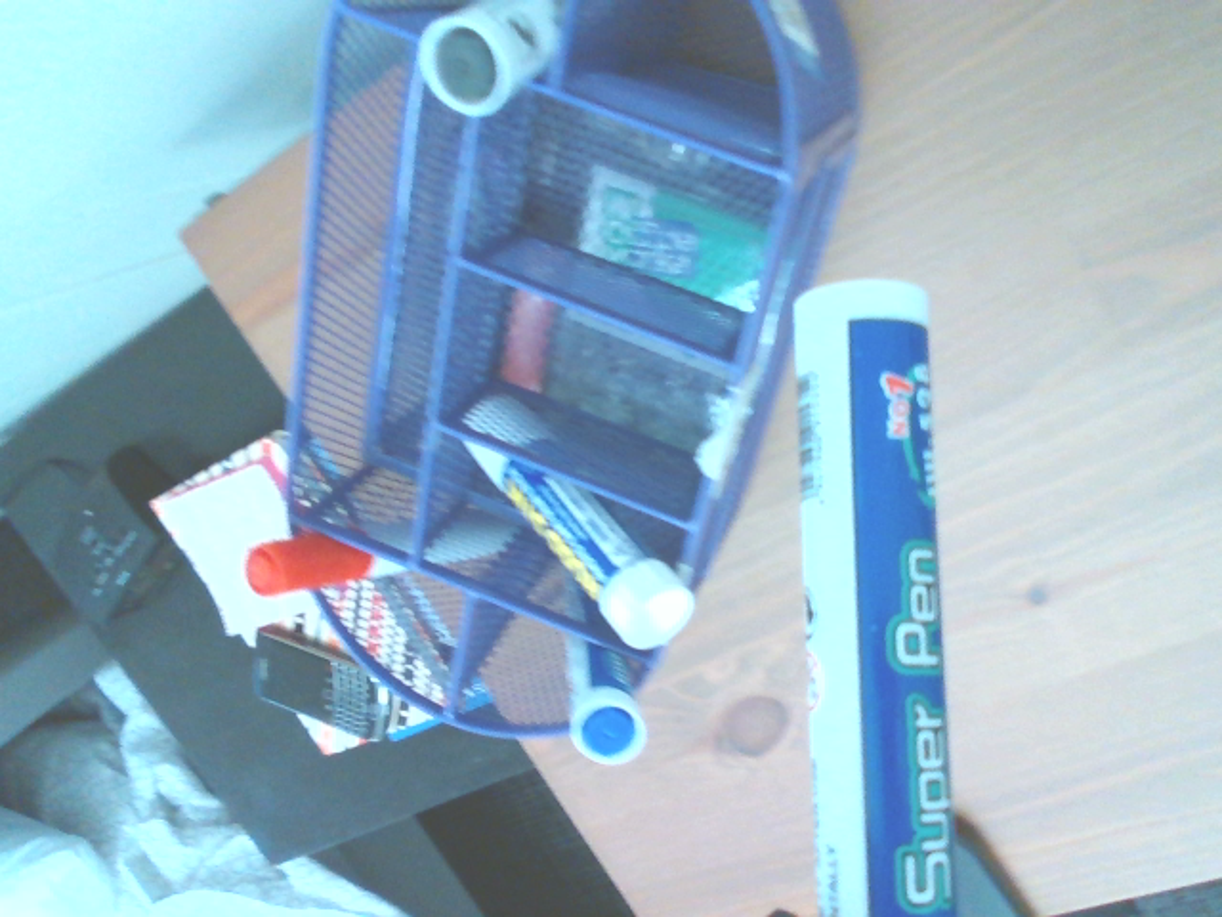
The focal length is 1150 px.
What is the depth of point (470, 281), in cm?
28.6
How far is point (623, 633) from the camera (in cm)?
27.8
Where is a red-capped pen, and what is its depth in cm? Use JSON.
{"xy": [306, 562], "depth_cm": 30.1}
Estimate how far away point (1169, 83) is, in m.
0.307
